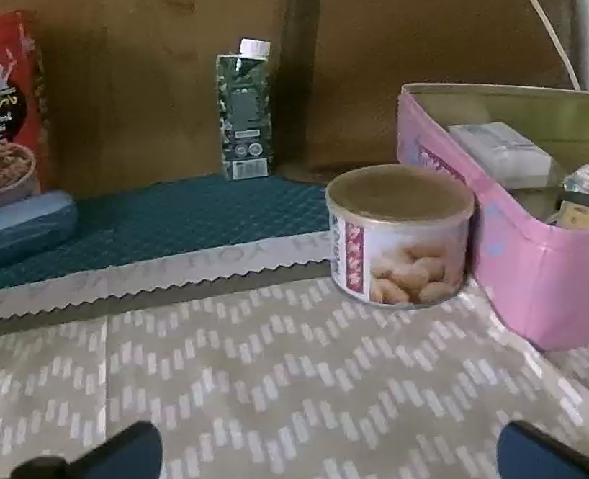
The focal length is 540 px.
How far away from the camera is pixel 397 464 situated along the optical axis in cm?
19.9

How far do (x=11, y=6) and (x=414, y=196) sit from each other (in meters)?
0.427

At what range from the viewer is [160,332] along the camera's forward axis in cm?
28.4

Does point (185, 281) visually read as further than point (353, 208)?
Yes

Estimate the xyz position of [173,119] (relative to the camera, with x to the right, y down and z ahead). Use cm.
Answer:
(-12.5, -12.5, 53.4)

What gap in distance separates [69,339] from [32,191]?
18.7cm

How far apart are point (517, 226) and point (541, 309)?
0.043 metres

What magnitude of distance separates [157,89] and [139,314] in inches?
11.69

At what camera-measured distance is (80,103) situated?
1.637ft

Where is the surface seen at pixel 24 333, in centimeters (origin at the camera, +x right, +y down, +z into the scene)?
(-16.3, 5.2, 28.9)

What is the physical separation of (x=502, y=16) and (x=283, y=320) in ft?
1.534

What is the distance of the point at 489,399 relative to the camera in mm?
225

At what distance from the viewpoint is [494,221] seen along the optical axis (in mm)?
274

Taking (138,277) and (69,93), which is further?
(69,93)

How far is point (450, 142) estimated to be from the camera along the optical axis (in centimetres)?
33.8

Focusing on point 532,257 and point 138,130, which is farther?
point 138,130

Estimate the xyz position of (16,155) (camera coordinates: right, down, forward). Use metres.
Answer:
(-0.229, -0.073, 0.397)

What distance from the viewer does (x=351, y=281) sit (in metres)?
0.299

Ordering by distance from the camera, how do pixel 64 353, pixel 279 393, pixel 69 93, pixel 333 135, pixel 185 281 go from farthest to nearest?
pixel 333 135, pixel 69 93, pixel 185 281, pixel 64 353, pixel 279 393

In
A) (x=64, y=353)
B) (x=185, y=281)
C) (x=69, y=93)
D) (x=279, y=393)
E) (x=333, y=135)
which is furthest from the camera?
(x=333, y=135)

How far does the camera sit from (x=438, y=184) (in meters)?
0.313

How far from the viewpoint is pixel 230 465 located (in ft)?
0.662

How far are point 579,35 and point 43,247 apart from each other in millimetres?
686
